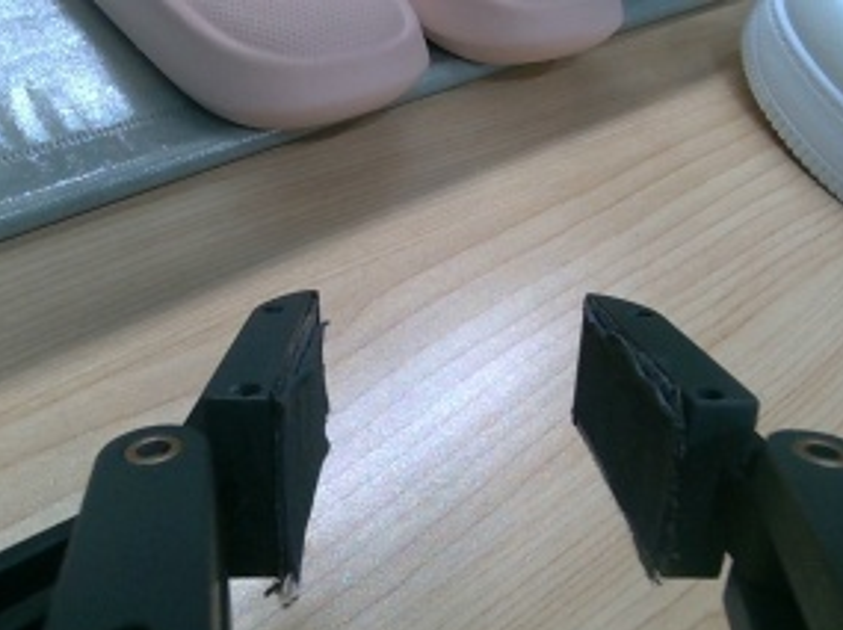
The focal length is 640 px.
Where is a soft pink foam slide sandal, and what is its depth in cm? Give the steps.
Position in the image: (288, 63)
Edge pixels: (155, 63), (427, 63)
Size in the image = 427 - 155 = 272 px
Physical size: about 9.1 cm
Depth = focal length * physical size / size in the image = 640 * 9.1 / 272 = 21.4 cm
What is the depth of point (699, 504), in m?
0.081
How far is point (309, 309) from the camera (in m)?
0.106
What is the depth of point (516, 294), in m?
0.212
